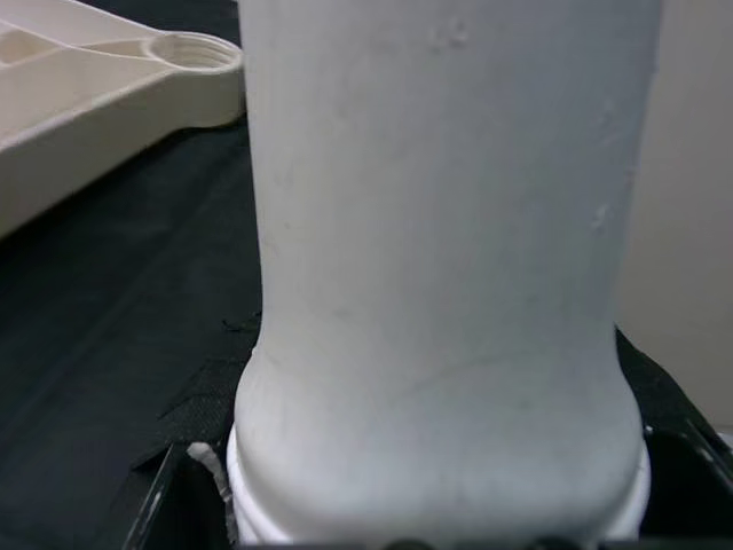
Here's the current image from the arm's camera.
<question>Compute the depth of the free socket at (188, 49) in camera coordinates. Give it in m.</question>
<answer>About 0.272 meters.</answer>
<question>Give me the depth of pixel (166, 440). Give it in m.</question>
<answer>About 0.063 meters.</answer>
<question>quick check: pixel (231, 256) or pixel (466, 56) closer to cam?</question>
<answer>Pixel (466, 56).</answer>
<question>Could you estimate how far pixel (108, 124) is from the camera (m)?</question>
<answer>About 0.220 meters.</answer>
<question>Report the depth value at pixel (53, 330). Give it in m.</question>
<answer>About 0.161 meters.</answer>
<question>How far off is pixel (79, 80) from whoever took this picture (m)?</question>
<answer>About 0.245 meters.</answer>
